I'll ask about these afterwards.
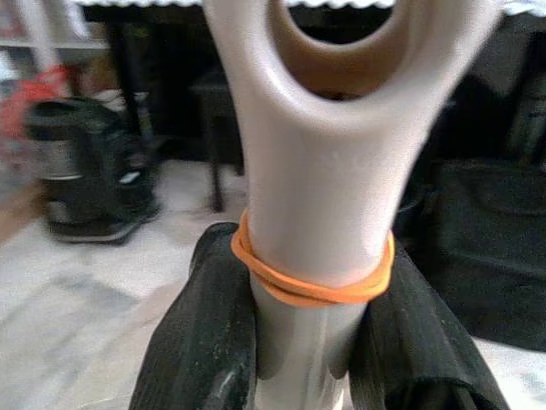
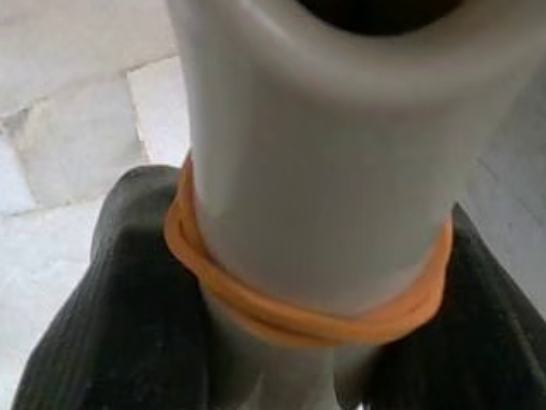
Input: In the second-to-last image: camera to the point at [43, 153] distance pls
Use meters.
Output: 1.084
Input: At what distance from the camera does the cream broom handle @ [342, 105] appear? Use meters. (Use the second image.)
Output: 0.058
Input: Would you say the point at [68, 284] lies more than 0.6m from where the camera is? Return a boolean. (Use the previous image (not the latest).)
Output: True
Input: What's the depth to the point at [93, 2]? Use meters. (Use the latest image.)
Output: 0.619
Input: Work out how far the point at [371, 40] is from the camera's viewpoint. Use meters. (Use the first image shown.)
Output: 0.067
